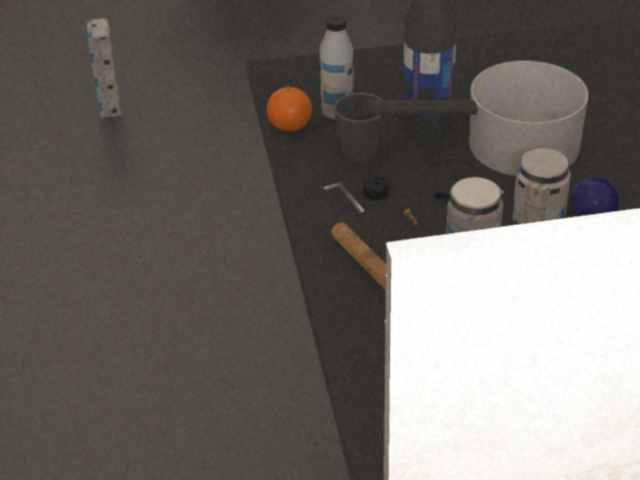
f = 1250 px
Which sits further from the lens, the pot at (511,100) or pixel (239,87)?

Pixel (239,87) is the farther one.

How far apart are the bottle at (335,64) and the pot at (511,100) in real space, point to point?

About 0.9 ft apart.

Is the bottle at (335,64) in excess of 3 ft from the lens?

Yes

Can you estimate how far the gear at (376,188) is from the jar at (541,187)?

0.8 ft

